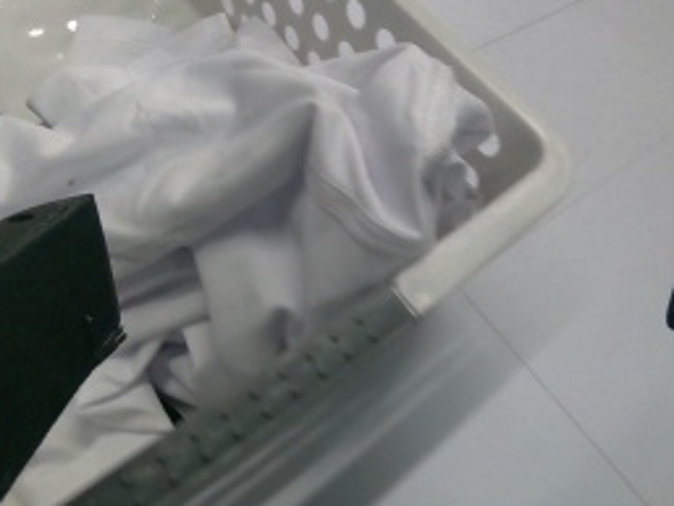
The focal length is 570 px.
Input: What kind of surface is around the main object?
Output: It is a pale, smooth surface with thin straight seams, like a tiled floor.
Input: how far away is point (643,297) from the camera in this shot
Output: Close to 22.6 centimeters.
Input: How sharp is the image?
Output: Soft and somewhat blurry
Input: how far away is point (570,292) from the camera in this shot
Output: Approximately 22.3 centimeters.
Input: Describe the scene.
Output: A light-coloured plastic basket with round holes in its side holds a crumpled heap of white fabric. It sits on a pale surface with thin seam lines. A dark, angular part, probably the gripper, reaches in from the left edge.
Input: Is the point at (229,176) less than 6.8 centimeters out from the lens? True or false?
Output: False
